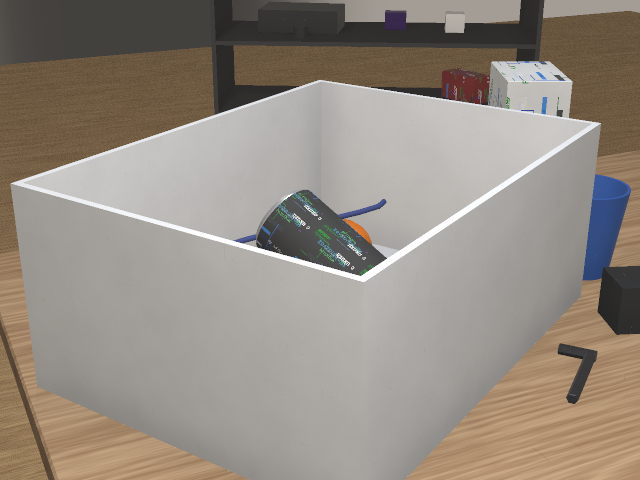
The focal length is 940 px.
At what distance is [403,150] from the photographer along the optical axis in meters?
0.952

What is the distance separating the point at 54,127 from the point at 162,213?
3.251 metres

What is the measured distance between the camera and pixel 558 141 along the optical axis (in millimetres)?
856

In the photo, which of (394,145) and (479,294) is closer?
(479,294)

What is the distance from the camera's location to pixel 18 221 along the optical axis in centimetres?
69.2

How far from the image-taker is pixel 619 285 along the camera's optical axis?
2.682ft

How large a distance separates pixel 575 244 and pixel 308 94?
0.309m

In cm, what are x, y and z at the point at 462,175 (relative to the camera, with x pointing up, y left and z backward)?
(6.3, -13.9, -92.3)

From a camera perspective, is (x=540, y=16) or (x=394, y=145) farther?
(x=540, y=16)

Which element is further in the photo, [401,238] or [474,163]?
[401,238]

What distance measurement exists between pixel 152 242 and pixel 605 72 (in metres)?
4.609

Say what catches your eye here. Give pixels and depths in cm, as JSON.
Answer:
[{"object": "hex key", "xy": [582, 370], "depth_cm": 75.5}]

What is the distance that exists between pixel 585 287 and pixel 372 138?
259 mm

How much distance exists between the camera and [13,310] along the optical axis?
2.857ft

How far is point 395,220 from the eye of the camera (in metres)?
0.985

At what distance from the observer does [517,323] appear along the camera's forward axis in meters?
0.762

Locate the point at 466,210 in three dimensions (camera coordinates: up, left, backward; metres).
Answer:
(0.020, -0.098, -0.632)

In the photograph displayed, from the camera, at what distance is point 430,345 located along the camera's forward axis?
0.625 meters
